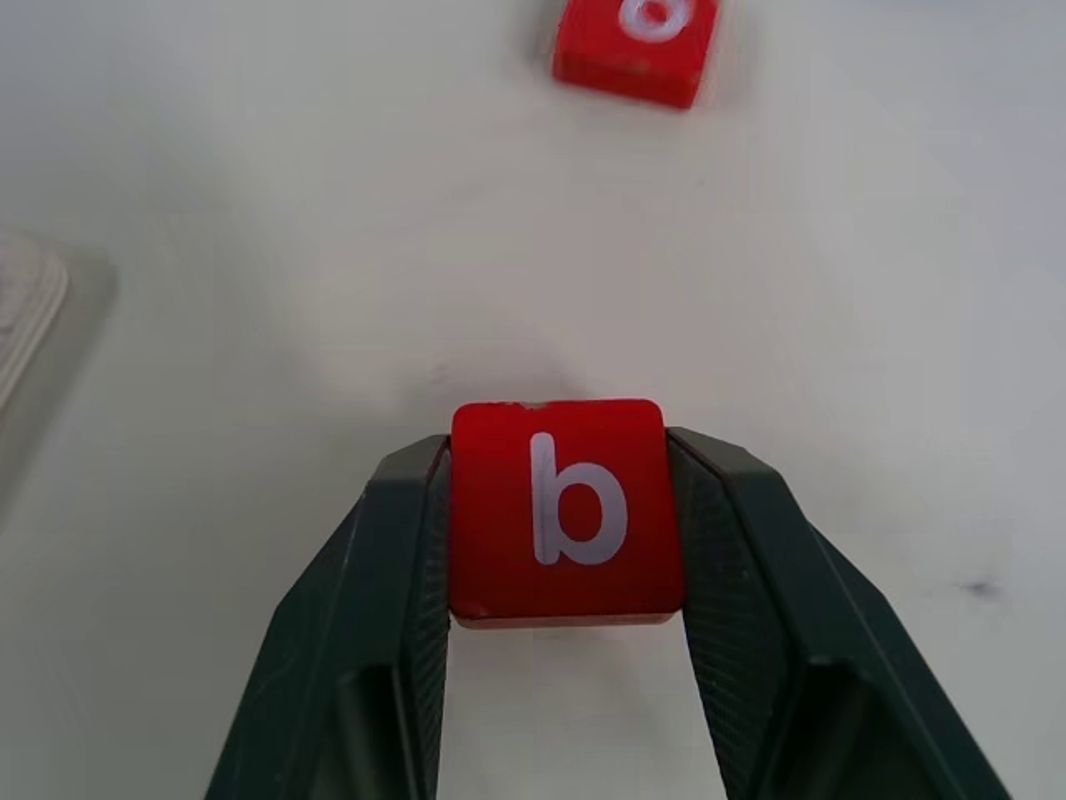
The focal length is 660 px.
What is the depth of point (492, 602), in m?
0.087
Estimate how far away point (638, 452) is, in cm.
9.3
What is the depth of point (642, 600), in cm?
8.6
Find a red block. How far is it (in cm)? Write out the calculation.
Position in the image: (563, 517)
Edge pixels: (561, 401), (567, 621)
Size in pixels = sqrt((567 - 561)^2 + (621 - 401)^2) = 220 px
Physical size: about 3.1 cm
Depth = focal length * physical size / size in pixels = 660 * 3.1 / 220 = 9.3 cm
